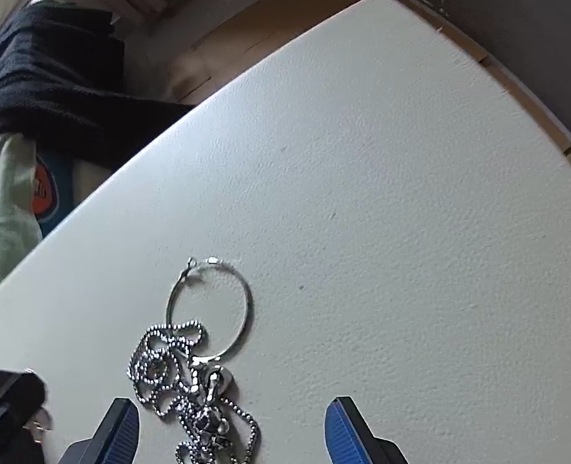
Question: Camera distance of the spot at (152,246)?
Answer: 215 millimetres

Question: Work out how far the spot at (431,452) is from the camera's viewpoint.
Answer: 115 millimetres

Question: Which is at less depth: the spot at (334,239) or the spot at (132,40)?
Answer: The spot at (334,239)

